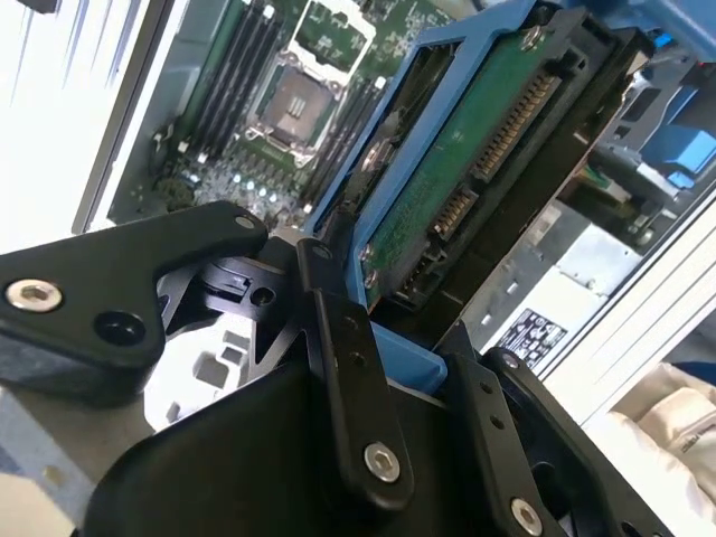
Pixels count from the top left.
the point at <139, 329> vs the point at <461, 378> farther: point at <461, 378>
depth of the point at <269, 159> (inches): 18.4
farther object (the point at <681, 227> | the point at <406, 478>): point at <681, 227>
